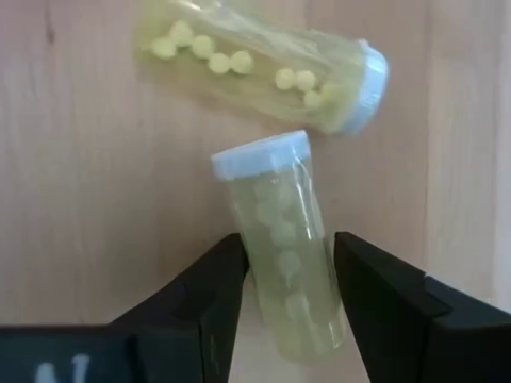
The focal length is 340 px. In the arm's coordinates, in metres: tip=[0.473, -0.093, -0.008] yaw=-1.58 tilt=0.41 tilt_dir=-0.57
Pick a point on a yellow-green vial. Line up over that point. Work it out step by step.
Yellow-green vial: at (281, 245)
Going straight down, the gripper lands at: (291, 249)
Offset right in the picture ≈ -0.007 m
Offset up in the picture ≈ 0.004 m
Picture right, in the arm's axes = (cos(yaw), sin(yaw)) = (cos(-1.58), sin(-1.58)) = (-0.009, -1.000)
Picture up, in the arm's axes = (-sin(yaw), cos(yaw)) = (1.000, -0.009)
Move = offset right × picture right + offset up × picture up = -0.007 × (-0.009, -1.000) + 0.004 × (1.000, -0.009) = (0.004, 0.007) m
Goal = tip + move = (0.473, -0.093) + (0.004, 0.007) = (0.477, -0.086) m
Length of the move = √(0.004² + 0.007²) = 0.008 m
Lined up already (within 0.02 m)? 0.008 < 0.02, so yes
